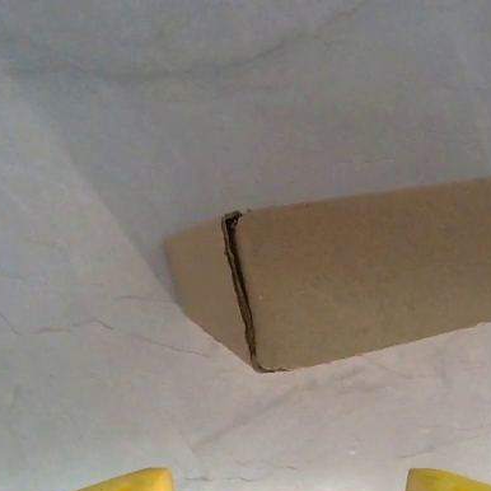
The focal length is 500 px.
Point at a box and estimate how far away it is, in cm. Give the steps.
Pixel: (459, 272)
Edges: (430, 185), (450, 331)
Apparent size = sqrt((450 - 430)^2 + (331 - 185)^2) = 147 px
True size ≈ 4.0 cm
Distance from the camera = focal length * true size / apparent size = 500 * 4.0 / 147 = 13.6 cm
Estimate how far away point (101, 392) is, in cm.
24.9
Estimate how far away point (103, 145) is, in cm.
23.8
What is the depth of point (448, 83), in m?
0.29
